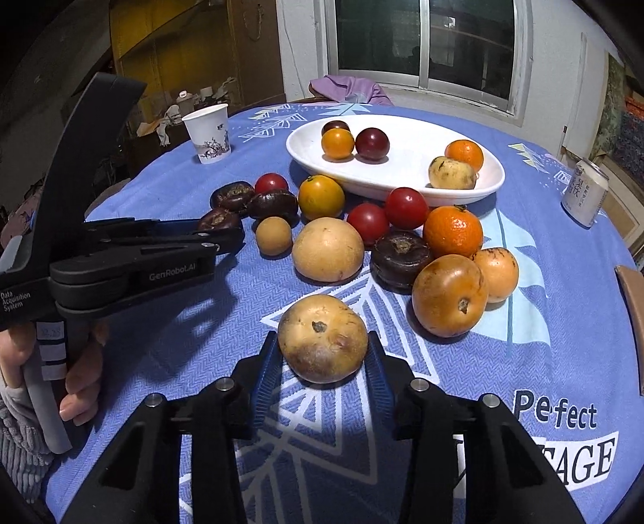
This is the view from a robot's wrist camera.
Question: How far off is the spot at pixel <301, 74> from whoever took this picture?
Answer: 42.9 inches

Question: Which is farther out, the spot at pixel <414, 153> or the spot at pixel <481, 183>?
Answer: the spot at pixel <414, 153>

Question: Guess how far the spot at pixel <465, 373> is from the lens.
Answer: 4.5 inches

